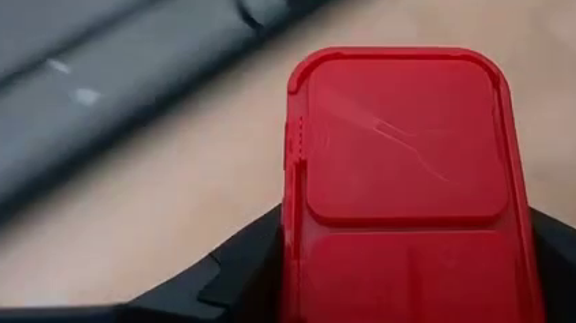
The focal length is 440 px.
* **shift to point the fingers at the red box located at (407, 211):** 0.0in to the right / 0.6in up
